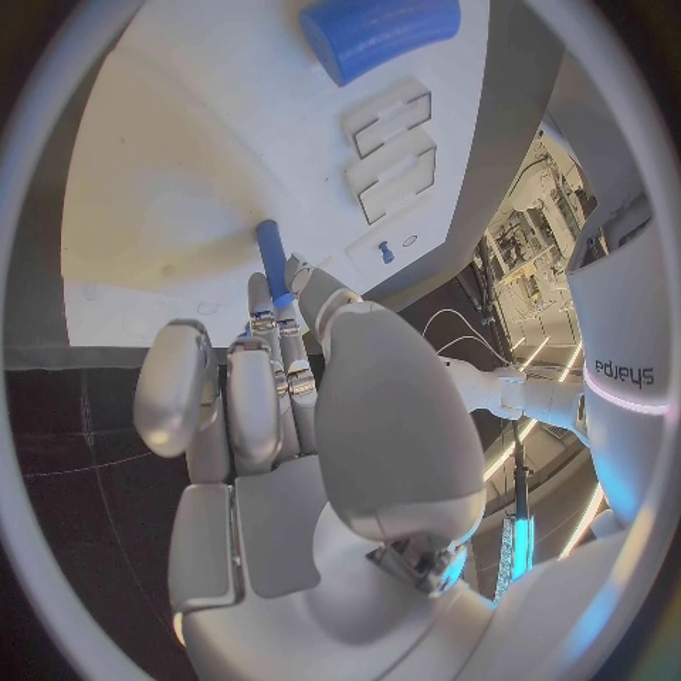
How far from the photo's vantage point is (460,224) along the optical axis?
276 millimetres

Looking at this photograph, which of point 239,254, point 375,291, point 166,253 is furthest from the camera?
point 375,291

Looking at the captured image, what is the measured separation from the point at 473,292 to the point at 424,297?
0.217 meters

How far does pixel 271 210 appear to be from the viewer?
0.124 m

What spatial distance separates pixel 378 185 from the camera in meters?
0.121

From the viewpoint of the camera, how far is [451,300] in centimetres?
67.9

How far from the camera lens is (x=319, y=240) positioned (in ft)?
0.583

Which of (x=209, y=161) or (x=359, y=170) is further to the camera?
(x=359, y=170)

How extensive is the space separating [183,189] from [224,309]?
0.140 m

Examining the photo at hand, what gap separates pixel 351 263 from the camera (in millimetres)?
235

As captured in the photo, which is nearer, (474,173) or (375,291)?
(474,173)

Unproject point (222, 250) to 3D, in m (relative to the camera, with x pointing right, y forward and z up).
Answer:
(-0.089, 0.131, 0.057)

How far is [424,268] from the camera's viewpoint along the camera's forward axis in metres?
0.405

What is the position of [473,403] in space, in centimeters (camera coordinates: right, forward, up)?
(32.4, 36.7, -12.0)

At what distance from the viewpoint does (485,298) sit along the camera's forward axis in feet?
2.021

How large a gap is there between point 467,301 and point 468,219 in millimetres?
500

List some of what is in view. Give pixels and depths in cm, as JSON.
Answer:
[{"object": "blue peg", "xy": [270, 263], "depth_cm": 11.9}]
